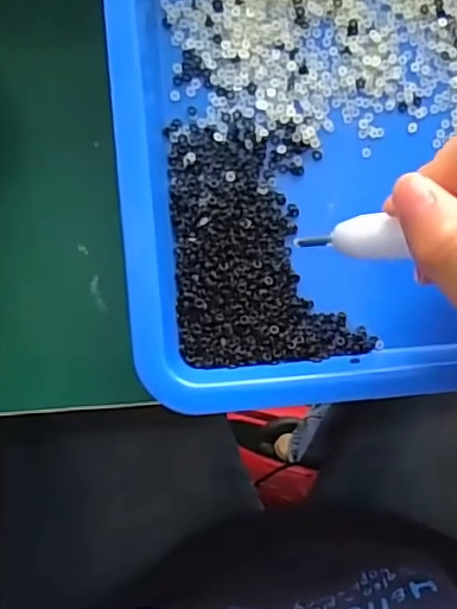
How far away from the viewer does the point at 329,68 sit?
265 mm

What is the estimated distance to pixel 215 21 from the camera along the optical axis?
10.46 inches

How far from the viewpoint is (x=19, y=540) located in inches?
17.09

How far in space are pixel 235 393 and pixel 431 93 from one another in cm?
14.4

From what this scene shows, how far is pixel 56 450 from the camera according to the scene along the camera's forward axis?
433 mm

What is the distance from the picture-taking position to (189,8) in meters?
0.27

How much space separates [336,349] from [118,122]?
0.12 meters

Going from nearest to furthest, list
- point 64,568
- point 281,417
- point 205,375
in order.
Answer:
1. point 205,375
2. point 64,568
3. point 281,417

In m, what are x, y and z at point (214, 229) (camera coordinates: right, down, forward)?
(-0.004, -0.028, 0.259)

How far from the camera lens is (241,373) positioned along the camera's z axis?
9.91 inches

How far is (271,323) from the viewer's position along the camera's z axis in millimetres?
256

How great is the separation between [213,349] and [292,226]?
58 millimetres

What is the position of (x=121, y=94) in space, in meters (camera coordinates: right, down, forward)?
(-0.036, -0.072, 0.242)

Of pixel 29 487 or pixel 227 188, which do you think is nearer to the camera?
pixel 227 188

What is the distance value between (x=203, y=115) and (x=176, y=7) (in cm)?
4.2

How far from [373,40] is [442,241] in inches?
4.82

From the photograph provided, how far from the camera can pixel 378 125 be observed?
26.4cm

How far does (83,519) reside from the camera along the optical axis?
0.43 metres

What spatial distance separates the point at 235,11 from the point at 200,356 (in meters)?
0.13

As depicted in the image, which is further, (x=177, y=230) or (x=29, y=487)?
(x=29, y=487)

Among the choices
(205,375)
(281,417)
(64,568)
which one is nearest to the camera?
(205,375)

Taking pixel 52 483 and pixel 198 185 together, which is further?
pixel 52 483

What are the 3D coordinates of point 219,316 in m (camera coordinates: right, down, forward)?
(-0.003, 0.005, 0.256)
